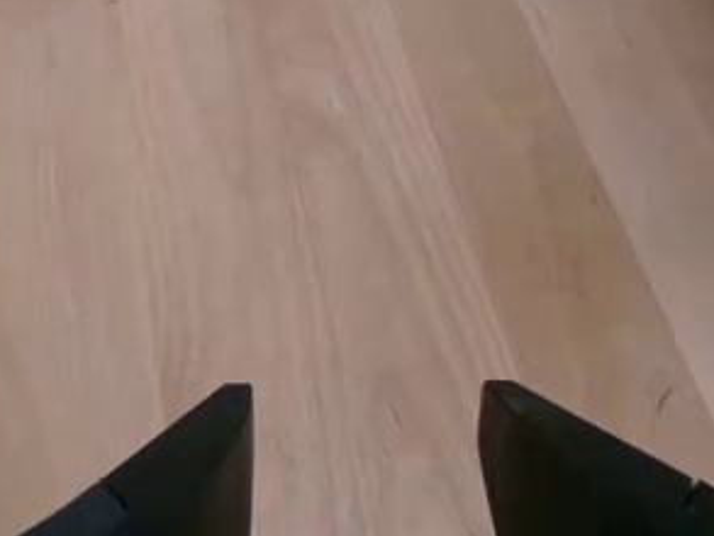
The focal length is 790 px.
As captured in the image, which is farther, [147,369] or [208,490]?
[147,369]

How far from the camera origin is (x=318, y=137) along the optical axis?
0.246m

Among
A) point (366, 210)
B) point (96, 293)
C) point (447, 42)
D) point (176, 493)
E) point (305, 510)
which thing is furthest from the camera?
point (447, 42)

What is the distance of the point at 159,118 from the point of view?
0.794 feet

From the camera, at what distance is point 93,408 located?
0.192 m

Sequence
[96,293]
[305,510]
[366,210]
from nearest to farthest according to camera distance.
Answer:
[305,510] → [96,293] → [366,210]

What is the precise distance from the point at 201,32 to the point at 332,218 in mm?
85

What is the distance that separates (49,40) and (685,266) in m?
0.211

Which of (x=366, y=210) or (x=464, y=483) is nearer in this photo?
(x=464, y=483)

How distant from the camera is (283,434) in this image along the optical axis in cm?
19.6

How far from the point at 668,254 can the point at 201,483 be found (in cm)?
20.0

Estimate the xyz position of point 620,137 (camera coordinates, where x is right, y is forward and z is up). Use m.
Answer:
(0.084, 0.263, 0.042)

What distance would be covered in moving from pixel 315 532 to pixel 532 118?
15.0cm

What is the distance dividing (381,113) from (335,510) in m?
0.127

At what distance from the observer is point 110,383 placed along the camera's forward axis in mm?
196

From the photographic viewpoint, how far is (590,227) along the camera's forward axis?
0.794 feet

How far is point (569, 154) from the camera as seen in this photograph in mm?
256

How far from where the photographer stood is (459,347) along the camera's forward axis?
0.216 m

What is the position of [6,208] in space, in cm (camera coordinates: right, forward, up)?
(-10.0, 21.8, 1.7)

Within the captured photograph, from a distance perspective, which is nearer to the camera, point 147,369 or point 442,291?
point 147,369

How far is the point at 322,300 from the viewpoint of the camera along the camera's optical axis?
0.713 ft

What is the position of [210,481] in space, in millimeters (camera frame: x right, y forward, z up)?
(-14, 74, -20)

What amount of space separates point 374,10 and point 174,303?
0.133m
